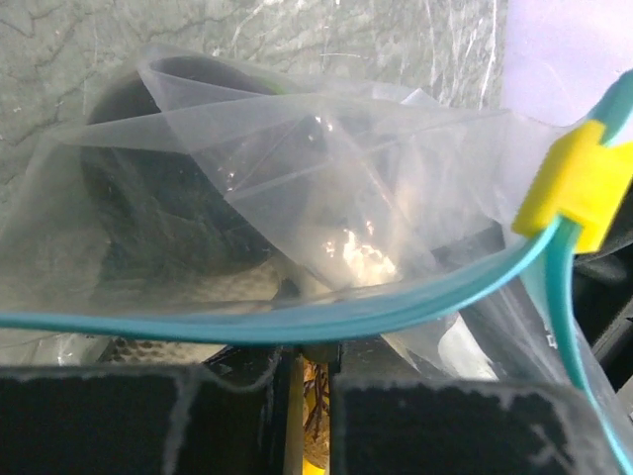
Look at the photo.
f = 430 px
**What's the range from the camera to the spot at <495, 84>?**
41.2 cm.

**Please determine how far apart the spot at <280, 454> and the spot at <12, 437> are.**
3.9 cm.

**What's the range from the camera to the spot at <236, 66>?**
17.8 cm.

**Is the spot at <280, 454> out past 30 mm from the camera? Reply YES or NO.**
YES.

